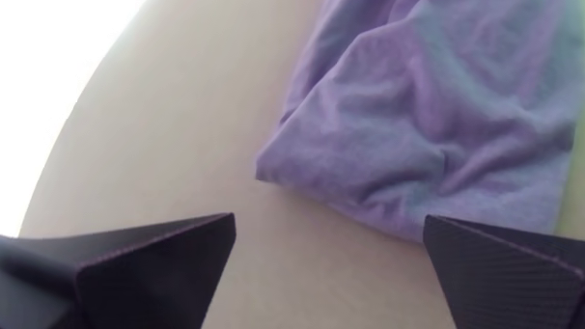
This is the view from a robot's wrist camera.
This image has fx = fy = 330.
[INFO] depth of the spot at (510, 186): 15.3cm
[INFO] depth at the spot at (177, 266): 7.8cm
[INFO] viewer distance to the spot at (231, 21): 27.3cm
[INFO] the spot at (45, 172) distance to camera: 29.5cm
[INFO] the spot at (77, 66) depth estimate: 33.5cm
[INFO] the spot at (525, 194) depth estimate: 14.9cm
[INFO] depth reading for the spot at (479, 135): 16.0cm
